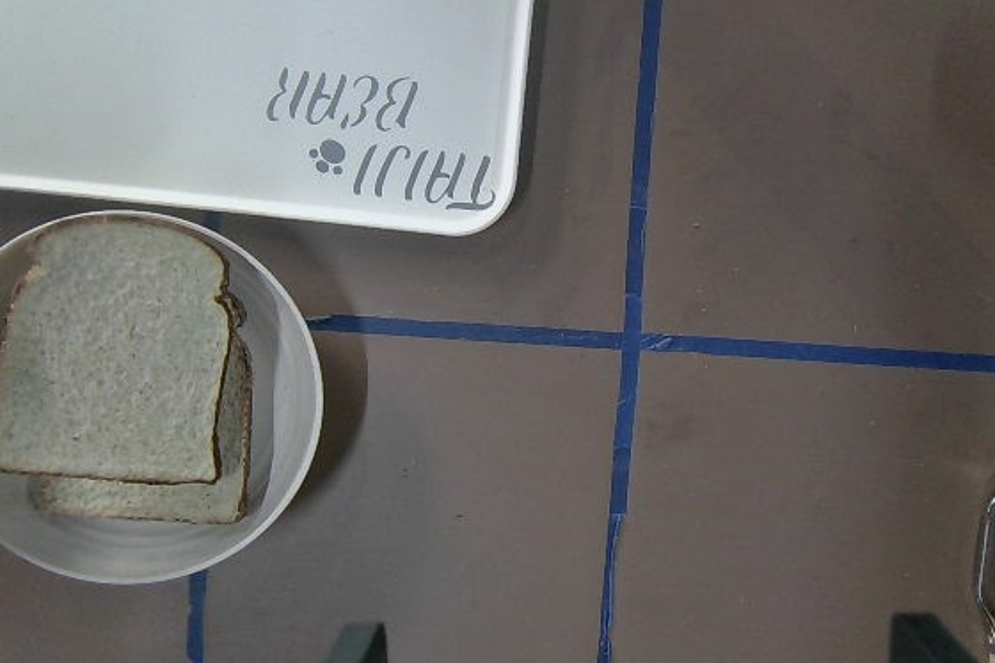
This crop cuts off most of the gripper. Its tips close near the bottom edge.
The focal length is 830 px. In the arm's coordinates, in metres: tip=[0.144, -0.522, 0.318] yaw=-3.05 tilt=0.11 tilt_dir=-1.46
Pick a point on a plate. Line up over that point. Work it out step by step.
Plate: at (100, 551)
Going straight down, the gripper lands at: (597, 438)
Offset right in the picture ≈ -0.286 m
Offset up in the picture ≈ -0.057 m
Picture right, in the arm's axes = (cos(yaw), sin(yaw)) = (cos(-3.05), sin(-3.05)) = (-0.996, -0.091)
Picture up, in the arm's axes = (-sin(yaw), cos(yaw)) = (0.091, -0.996)
Move = offset right * picture right + offset up * picture up = -0.286 * (-0.996, -0.091) + (-0.057) * (0.091, -0.996) = (0.280, 0.083) m
Target = tip + move = (0.144, -0.522) + (0.280, 0.083) = (0.424, -0.439) m
Distance to move = sqrt(0.280^2 + 0.083^2) = 0.292 m
Lined up to begin with (within 0.02 m)? 0.292 >= 0.02, so no
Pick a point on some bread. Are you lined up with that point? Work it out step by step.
Bread: at (125, 313)
Going straight down, the gripper lands at: (597, 438)
Offset right in the picture ≈ -0.245 m
Offset up in the picture ≈ 0.077 m
Picture right, in the arm's axes = (cos(yaw), sin(yaw)) = (cos(-3.05), sin(-3.05)) = (-0.996, -0.091)
Picture up, in the arm's axes = (-sin(yaw), cos(yaw)) = (0.091, -0.996)
Move = offset right * picture right + offset up * picture up = -0.245 * (-0.996, -0.091) + 0.077 * (0.091, -0.996) = (0.251, -0.054) m
Target = tip + move = (0.144, -0.522) + (0.251, -0.054) = (0.395, -0.576) m
Distance to move = sqrt(0.251^2 + (-0.054)^2) = 0.257 m
Lined up (within 0.02 m)? 0.257 >= 0.02, so no
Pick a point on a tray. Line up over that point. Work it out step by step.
Tray: at (286, 64)
Going straight down, the gripper lands at: (597, 438)
Offset right in the picture ≈ -0.169 m
Offset up in the picture ≈ 0.216 m
Picture right, in the arm's axes = (cos(yaw), sin(yaw)) = (cos(-3.05), sin(-3.05)) = (-0.996, -0.091)
Picture up, in the arm's axes = (-sin(yaw), cos(yaw)) = (0.091, -0.996)
Move = offset right * picture right + offset up * picture up = -0.169 * (-0.996, -0.091) + 0.216 * (0.091, -0.996) = (0.188, -0.200) m
Target = tip + move = (0.144, -0.522) + (0.188, -0.200) = (0.332, -0.722) m
Distance to move = sqrt(0.188^2 + (-0.200)^2) = 0.274 m
Lined up to begin with (within 0.02 m)? 0.274 >= 0.02, so no
